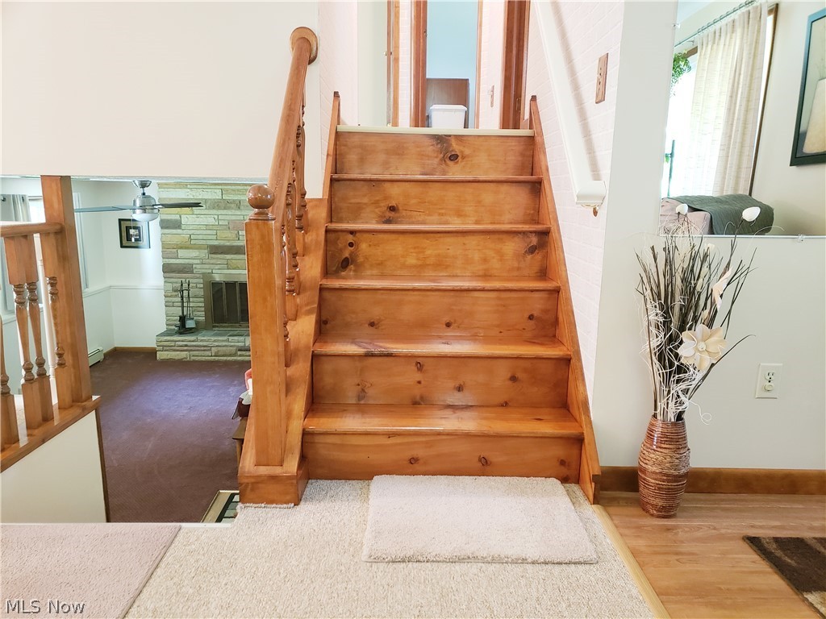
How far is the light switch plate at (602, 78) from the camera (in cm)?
193.0
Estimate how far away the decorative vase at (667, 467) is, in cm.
190.6
